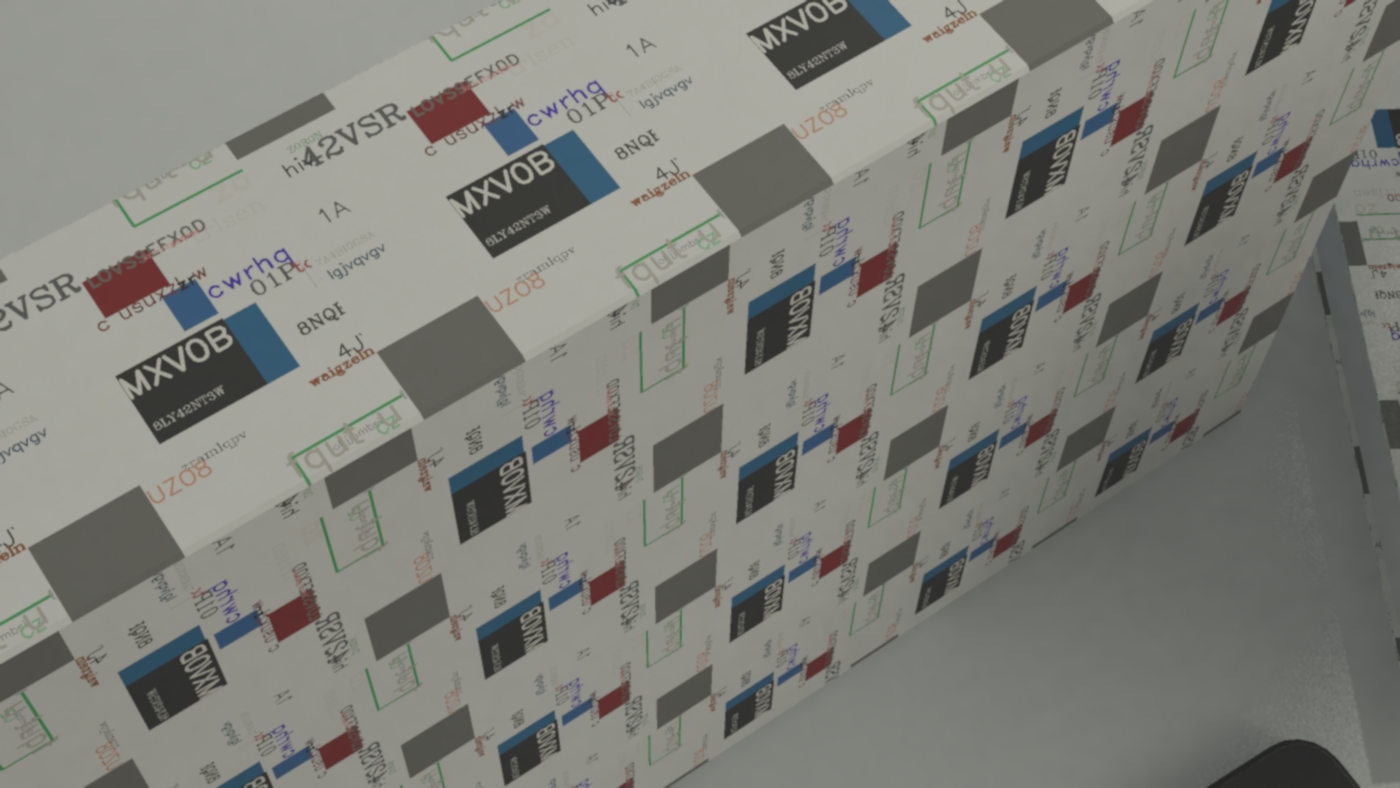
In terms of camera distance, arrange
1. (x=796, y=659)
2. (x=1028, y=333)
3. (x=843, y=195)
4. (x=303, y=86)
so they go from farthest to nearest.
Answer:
(x=303, y=86)
(x=796, y=659)
(x=1028, y=333)
(x=843, y=195)

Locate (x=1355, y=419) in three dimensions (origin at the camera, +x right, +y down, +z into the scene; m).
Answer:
(0.160, 0.006, 0.550)

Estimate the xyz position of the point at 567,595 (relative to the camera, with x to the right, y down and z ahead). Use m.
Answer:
(-0.023, 0.035, 0.386)

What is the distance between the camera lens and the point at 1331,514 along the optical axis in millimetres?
539

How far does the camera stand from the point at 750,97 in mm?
336

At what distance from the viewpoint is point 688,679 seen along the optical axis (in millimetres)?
456

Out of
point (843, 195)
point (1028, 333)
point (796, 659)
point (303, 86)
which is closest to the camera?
point (843, 195)

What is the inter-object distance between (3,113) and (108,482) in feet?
1.053

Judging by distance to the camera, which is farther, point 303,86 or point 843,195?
point 303,86

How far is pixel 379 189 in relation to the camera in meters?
0.327

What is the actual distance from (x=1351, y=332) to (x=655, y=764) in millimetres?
205

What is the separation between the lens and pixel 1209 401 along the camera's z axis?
0.529 meters

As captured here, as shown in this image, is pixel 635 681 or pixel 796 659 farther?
pixel 796 659

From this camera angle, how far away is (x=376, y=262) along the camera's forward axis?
32.1 cm

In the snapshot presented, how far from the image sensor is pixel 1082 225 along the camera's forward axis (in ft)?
1.310

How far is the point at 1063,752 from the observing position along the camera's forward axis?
20.02 inches

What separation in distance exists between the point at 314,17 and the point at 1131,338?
0.261 metres

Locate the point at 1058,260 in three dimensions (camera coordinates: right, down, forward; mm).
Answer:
(65, -24, 405)

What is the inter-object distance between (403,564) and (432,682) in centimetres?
4.6

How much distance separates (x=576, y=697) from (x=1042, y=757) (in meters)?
0.133

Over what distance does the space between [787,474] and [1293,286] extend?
0.512 ft

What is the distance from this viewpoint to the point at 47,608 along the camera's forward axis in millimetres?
294
